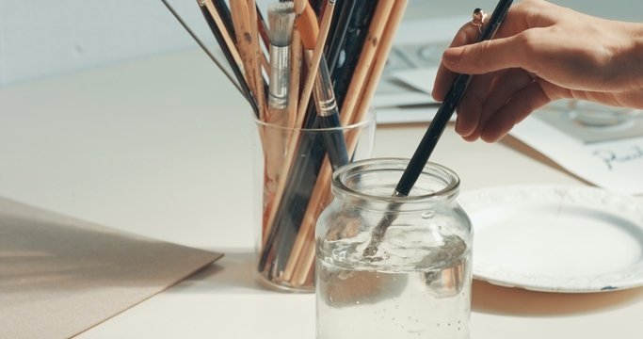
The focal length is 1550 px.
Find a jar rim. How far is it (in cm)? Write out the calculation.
Position in the image: (400, 168)
Edges: (332, 175), (458, 184)
Size in the image = sqrt((458 - 332)**2 + (184 - 175)**2) = 126 px
True size ~ 7.0 cm
Distance = focal length * true size / size in the image = 1550 * 7.0 / 126 = 86.1 cm
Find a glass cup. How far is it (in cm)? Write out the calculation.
Position in the image: (297, 192)
Edges: (267, 284), (320, 128)
Size in the image = sqrt((320 - 267)**2 + (284 - 128)**2) = 165 px
True size ~ 10.3 cm
Distance = focal length * true size / size in the image = 1550 * 10.3 / 165 = 96.8 cm
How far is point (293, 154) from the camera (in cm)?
96.0
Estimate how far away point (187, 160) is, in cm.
123.0
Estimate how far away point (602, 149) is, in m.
1.227
